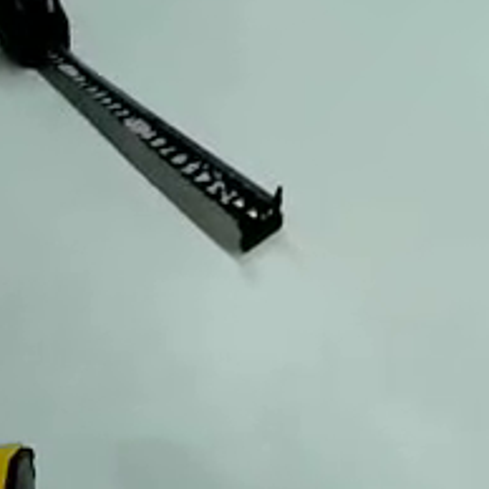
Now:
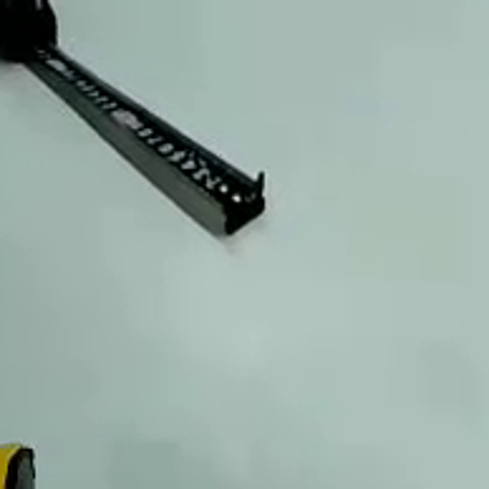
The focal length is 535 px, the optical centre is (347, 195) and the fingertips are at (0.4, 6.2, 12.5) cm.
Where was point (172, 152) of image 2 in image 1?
[186, 163]
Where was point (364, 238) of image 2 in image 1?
[385, 254]
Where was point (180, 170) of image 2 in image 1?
[193, 183]
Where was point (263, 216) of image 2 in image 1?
[279, 232]
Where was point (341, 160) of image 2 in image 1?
[362, 171]
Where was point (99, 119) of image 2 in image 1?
[111, 127]
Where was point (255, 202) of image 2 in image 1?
[272, 219]
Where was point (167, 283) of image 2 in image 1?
[178, 295]
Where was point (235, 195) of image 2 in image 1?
[251, 210]
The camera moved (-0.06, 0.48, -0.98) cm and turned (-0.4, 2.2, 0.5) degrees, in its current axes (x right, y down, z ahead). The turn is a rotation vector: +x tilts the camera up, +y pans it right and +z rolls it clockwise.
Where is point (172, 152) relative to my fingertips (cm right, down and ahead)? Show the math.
Same point in image 1: (186, 163)
Lens distortion: too large to triangulate
Estimated depth ≈ 26.3 cm
Right of the camera ≈ -9.0 cm
Down from the camera ≈ -2.2 cm
From the fingertips = (right, down, depth) − fingertips = (-9.0, -2.2, 26.3) − (0.4, 6.2, 12.5) = (-9.4, -8.4, 13.8) cm
If I closed now, would that point be between the fingertips? no
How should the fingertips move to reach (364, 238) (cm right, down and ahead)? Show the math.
Same point in image 1: (385, 254)
Lens distortion: small
Without the rotation = (385, 254) rotated by (0.4, -2.2, -0.5) degrees = (365, 250)
Parallax in y = 250 − 238 = 12 px
Pixels from centre = 250 − 195 = 55 px
Depth = (focal length × move down − pixels from centre × move ahead) / parallax = (535 × 0.48 − 55 × (-0.98)) / 12 = (256.8 − (-53.9)) / 12 = 310.7 / 12 = 25.9 cm
Right of the camera = (x − centre x) × depth / focal length = (364 − 347) × 25.9 / 535 = 0.8 cm
Down from the camera = (y − centre y) × depth / focal length = (238 − 195) × 25.9 / 535 = 2.1 cm
From the fingertips = (right, down, depth) − fingertips = (0.8, 2.1, 25.9) − (0.4, 6.2, 12.5) = (0.4, -4.1, 13.4) cm
If I closed now, would that point be between the fingertips? no
